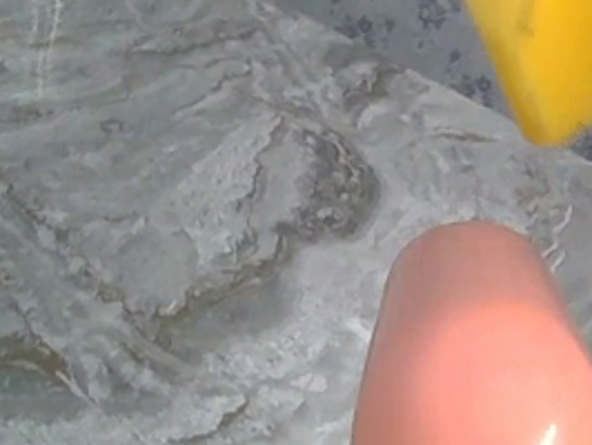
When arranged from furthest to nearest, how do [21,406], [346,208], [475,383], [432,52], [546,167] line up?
1. [432,52]
2. [546,167]
3. [346,208]
4. [21,406]
5. [475,383]

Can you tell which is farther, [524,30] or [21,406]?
[21,406]

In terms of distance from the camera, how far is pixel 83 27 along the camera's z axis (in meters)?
0.61

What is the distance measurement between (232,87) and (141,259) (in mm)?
181

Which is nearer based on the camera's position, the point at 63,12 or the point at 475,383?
the point at 475,383

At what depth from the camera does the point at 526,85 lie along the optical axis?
8.6cm

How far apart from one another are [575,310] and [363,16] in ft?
1.19

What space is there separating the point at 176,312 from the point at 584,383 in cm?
36.9

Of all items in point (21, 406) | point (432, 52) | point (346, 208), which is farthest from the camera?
point (432, 52)

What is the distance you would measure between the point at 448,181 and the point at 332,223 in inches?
4.07

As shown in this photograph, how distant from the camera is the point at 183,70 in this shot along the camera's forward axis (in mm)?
596

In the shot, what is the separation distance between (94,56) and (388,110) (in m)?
0.20

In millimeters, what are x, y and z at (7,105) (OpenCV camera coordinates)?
(-158, -66, 523)

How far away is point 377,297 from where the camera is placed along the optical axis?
46.7cm

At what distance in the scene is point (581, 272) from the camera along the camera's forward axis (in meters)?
0.53

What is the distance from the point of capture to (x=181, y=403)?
38.9cm

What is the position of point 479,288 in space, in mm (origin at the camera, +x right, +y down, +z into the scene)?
(16, 6, 77)

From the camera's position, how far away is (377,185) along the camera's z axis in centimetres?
54.7

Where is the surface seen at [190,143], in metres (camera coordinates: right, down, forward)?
(-0.060, -0.047, 0.535)

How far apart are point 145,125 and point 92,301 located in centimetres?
14.9

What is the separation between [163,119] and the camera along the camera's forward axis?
21.53 inches

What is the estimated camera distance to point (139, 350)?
0.41 meters
